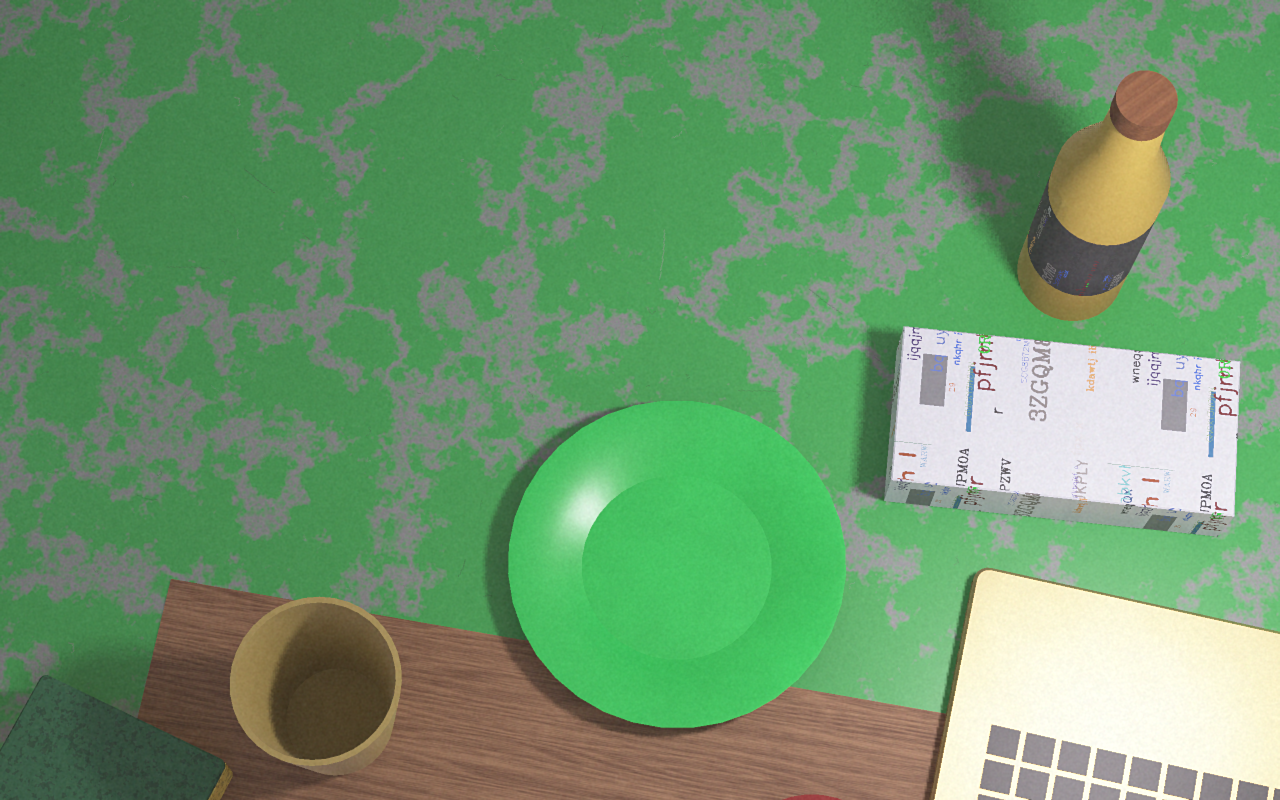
Q: Can you estimate how far the spot at pixel x=1065, y=498 is from the plate @ x=677, y=564? Give it in m. A rough figure will do. Format: JSON
A: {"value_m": 0.2}
Q: camera to the plate @ x=677, y=564 distance pls
Give it in m. A rough figure will do. Format: JSON
A: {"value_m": 1.4}
Q: How far away does the cup @ x=317, y=685 sit from the point where this was shot? Give it in m. A rough figure will do. Format: JSON
A: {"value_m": 1.4}
Q: Find the distance between the spot at pixel x=26, y=41 and the camera. Give it in m. A rough figure will do. Format: JSON
A: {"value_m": 1.5}
Q: depth of the spot at pixel x=194, y=712
Give it in m. A rough figure will do. Format: JSON
A: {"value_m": 1.4}
Q: What is the distance between the camera and the box @ x=1063, y=431? Give it in m. A rough figure will do. Format: JSON
A: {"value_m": 1.4}
